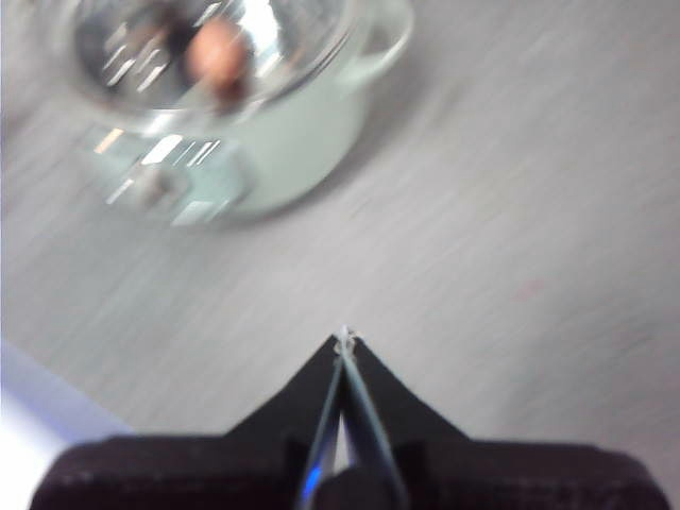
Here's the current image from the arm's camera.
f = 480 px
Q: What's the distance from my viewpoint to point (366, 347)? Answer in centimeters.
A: 12.1 cm
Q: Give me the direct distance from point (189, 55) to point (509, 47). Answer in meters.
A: 0.323 m
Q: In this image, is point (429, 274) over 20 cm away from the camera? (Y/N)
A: Y
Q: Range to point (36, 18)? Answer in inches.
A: 14.0 in
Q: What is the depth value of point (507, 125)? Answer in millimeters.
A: 464 mm
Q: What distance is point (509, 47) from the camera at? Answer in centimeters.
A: 50.5 cm
